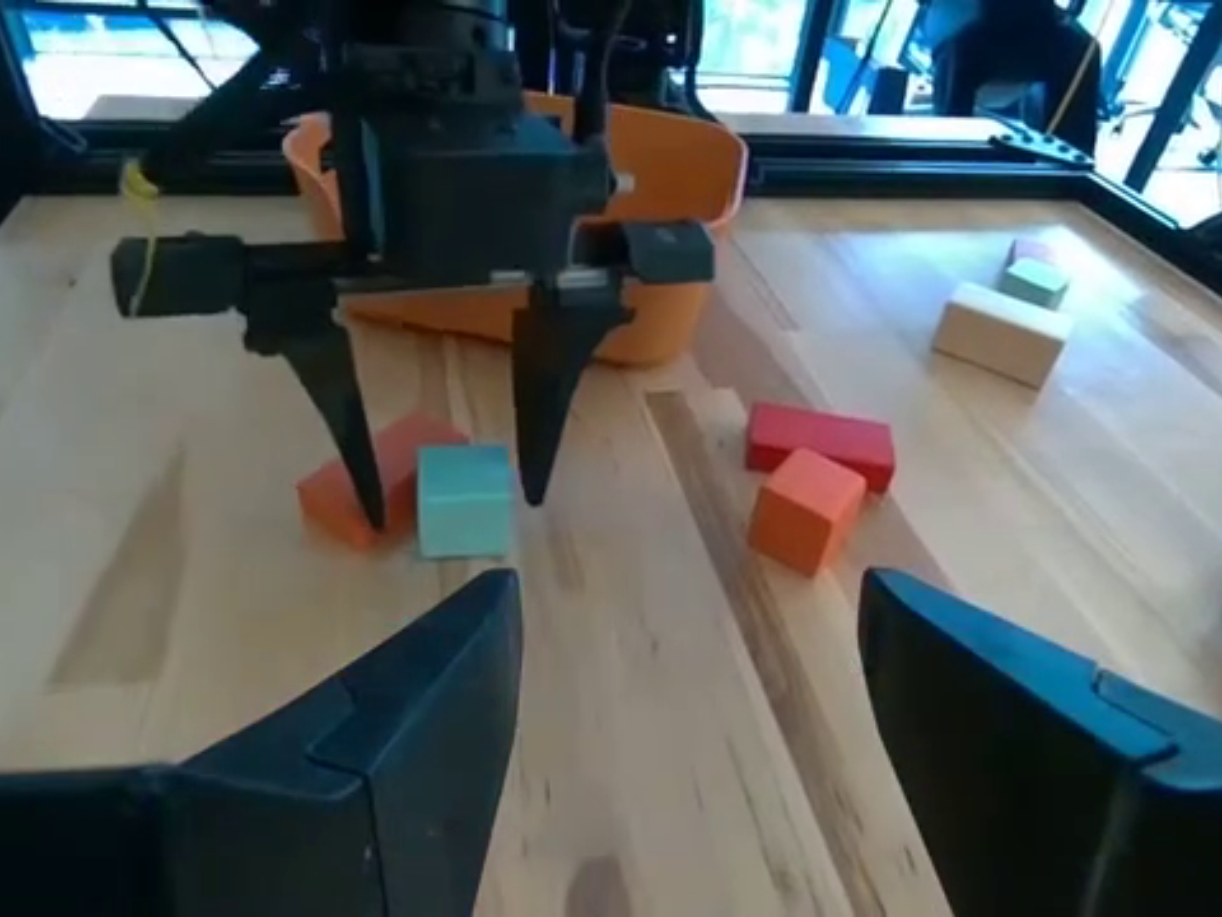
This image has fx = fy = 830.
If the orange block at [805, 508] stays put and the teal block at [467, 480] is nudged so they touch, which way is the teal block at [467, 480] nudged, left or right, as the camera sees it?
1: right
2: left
1

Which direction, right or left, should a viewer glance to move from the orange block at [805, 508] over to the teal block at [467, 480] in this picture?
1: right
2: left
2

